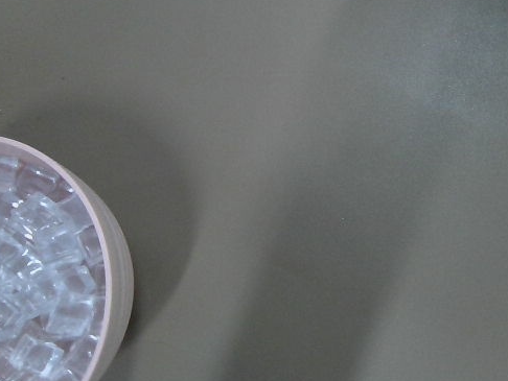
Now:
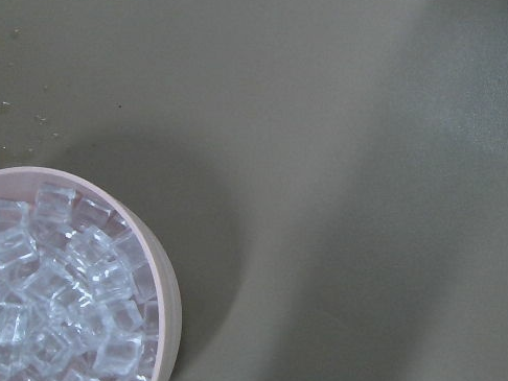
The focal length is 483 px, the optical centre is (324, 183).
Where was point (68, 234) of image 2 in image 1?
[15, 204]
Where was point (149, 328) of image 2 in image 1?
[101, 289]
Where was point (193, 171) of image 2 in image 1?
[141, 139]
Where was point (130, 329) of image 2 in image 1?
[82, 292]
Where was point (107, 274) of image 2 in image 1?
[54, 238]
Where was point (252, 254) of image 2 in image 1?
[203, 216]
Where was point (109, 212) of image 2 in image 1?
[54, 179]
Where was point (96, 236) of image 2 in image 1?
[42, 203]
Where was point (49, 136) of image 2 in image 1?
out of view
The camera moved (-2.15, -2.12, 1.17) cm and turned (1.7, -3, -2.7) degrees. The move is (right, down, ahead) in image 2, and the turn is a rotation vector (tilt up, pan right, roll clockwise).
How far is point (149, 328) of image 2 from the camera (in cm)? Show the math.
In image 1: (101, 289)
Lens distortion: small
Corrected for the turn = (101, 289) rotated by (-1.7, 3, 2.7) degrees = (125, 292)
Shift in y = 292 - 328 = -36 px
Pixels from centre = 292 - 183 = 109 px
Depth = (focal length * move down - pixels from centre * move ahead) / shift = (483 * (-2.12) - 109 * 1.17) / (-36) = (-1023.96 - 127.53) / (-36) = -1151.49 / (-36) = 32.0 cm
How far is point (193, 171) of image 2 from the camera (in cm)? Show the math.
In image 1: (141, 139)
Lens distortion: small
Corrected for the turn = (141, 139) rotated by (-1.7, 3, 2.7) degrees = (172, 146)
Shift in y = 146 - 171 = -25 px
Pixels from centre = 146 - 183 = -37 px
Depth = (focal length * move down - pixels from centre * move ahead) / shift = (483 * (-2.12) - (-37) * 1.17) / (-25) = (-1023.96 - (-43.29)) / (-25) = -980.67 / (-25) = 39.2 cm
